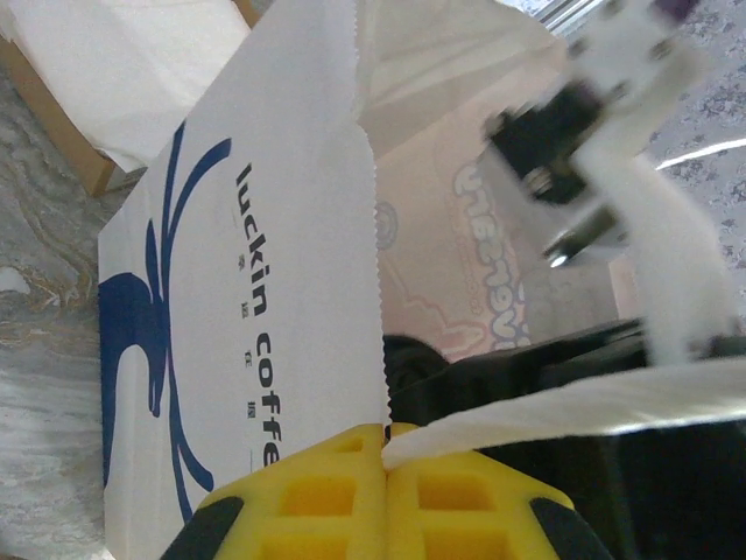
Please say distance from gripper finger tip until the bag at (x=280, y=257).
64 millimeters
